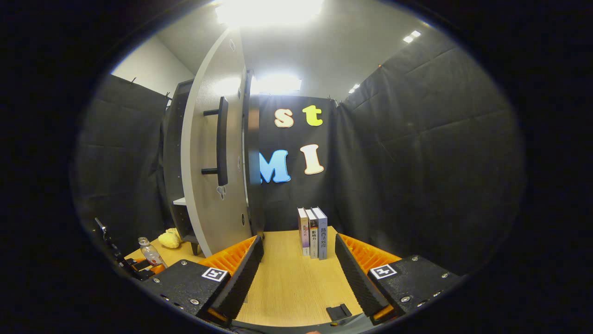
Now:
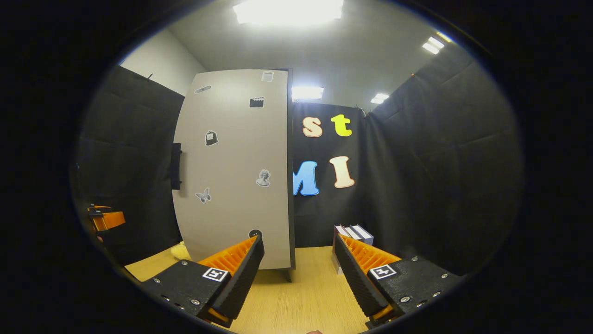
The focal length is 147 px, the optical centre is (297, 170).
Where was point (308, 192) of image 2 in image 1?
[280, 179]
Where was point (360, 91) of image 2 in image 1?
[335, 83]
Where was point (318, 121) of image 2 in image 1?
[289, 112]
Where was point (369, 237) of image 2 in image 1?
[323, 217]
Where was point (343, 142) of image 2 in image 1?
[314, 131]
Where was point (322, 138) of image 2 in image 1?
[293, 128]
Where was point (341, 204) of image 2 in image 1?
[311, 190]
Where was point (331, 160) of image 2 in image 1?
[301, 149]
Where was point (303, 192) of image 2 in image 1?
[275, 179]
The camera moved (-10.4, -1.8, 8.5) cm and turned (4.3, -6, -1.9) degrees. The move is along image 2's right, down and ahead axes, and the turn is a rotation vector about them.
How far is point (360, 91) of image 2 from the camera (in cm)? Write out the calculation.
In image 1: (335, 83)
Lens distortion: too large to triangulate
Depth ≈ 242.9 cm
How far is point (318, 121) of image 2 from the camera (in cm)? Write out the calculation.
In image 1: (289, 112)
Lens distortion: too large to triangulate
Depth ≈ 128.4 cm
